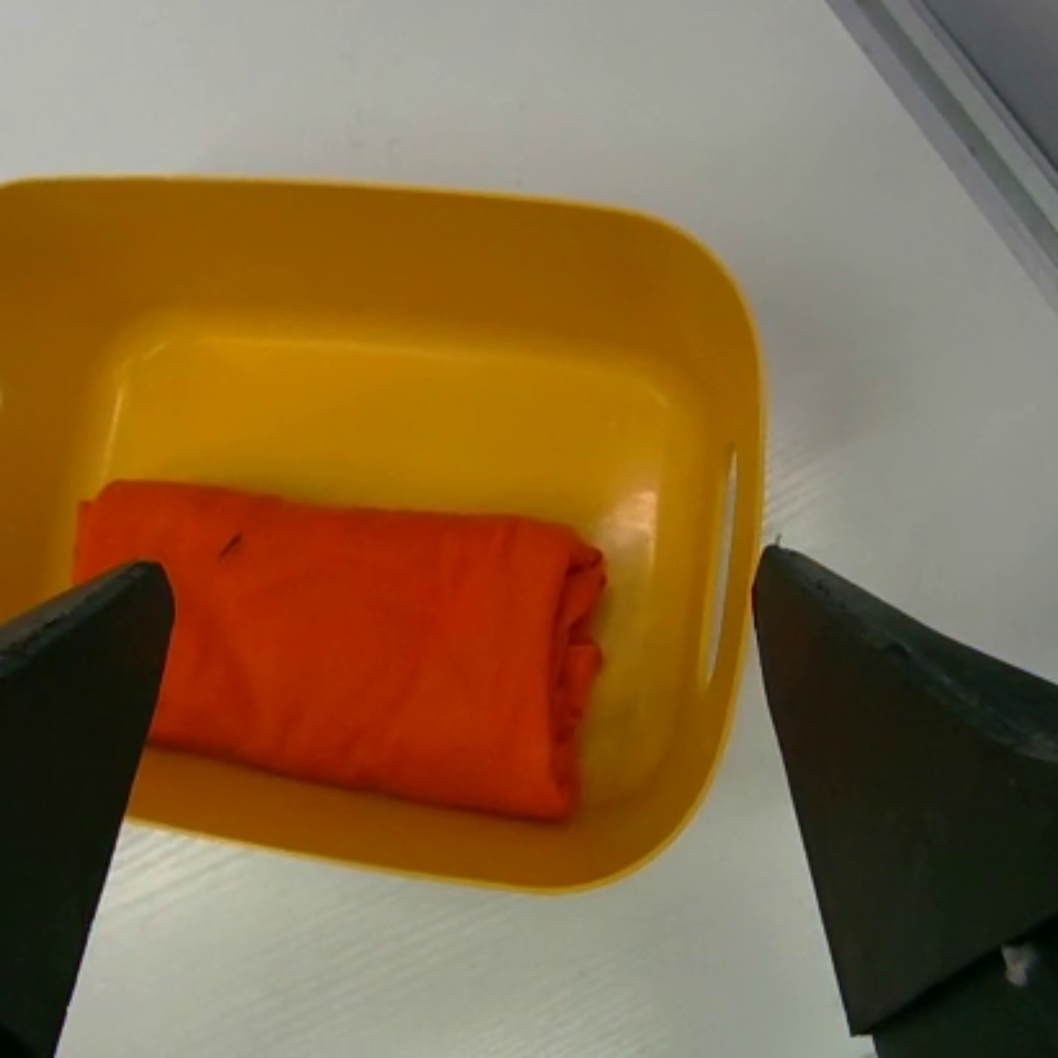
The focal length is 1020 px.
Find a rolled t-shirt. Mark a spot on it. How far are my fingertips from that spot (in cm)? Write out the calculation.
Where the fingertips would meet: at (458, 579), depth: about 14.9 cm
Rolled t-shirt: at (348, 642), depth: about 37.2 cm
Forward = object depth - fingertip depth = 37.2 - 14.9 = 22.3 cm
Right of the fingertips: about -4.8 cm
Down from the fingertips: about 5.2 cm
Straight-line distance = sqrt(forward^2 + right^2 + down^2) = sqrt(22.3^2 + (-4.8)^2 + 5.2^2) = 23.4 cm
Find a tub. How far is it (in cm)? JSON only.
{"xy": [310, 196], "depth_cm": 34.8}
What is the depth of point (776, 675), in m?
0.139
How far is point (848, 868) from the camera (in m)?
0.111
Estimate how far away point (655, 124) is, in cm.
45.0
